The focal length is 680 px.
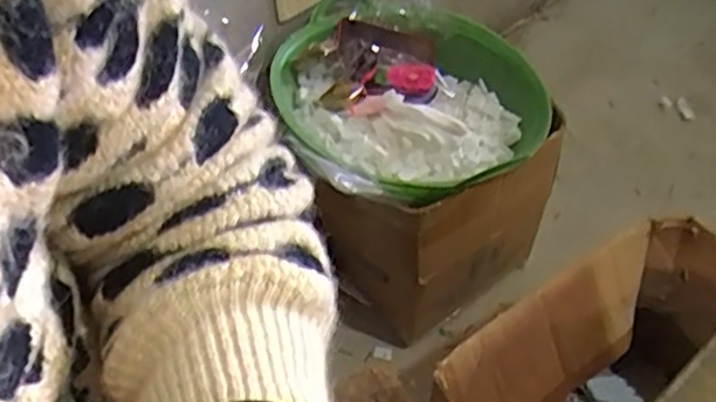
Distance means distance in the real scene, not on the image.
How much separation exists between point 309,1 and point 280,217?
0.78 m

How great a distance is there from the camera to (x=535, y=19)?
157.1 centimetres

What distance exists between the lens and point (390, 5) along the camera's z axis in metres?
1.09

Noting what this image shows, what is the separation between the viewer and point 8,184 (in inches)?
7.63

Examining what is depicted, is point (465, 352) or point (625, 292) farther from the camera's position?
point (625, 292)

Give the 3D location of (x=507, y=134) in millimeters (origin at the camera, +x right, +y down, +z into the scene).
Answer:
(216, -95, 981)

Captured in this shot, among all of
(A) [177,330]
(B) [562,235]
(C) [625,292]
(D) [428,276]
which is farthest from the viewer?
(B) [562,235]

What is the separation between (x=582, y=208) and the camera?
1220mm

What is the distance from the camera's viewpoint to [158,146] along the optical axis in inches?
10.18

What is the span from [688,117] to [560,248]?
0.40 m

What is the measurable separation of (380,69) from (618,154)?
2.067ft

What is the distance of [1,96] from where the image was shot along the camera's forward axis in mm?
180

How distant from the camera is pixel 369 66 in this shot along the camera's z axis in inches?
39.22

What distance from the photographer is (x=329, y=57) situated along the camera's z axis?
101.5 centimetres

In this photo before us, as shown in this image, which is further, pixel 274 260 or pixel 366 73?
pixel 366 73

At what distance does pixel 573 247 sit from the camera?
48.76 inches

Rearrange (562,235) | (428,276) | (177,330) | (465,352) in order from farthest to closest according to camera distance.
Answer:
(562,235), (428,276), (465,352), (177,330)

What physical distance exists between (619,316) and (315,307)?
659 mm

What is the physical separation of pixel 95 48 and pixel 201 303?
10.0cm

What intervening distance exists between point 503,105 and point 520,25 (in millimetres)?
647

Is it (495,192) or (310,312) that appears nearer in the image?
(310,312)

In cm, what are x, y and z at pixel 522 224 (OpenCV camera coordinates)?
(25.2, 3.7, 104.5)

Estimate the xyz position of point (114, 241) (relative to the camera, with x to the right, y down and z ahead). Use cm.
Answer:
(-9.8, 1.6, 27.9)
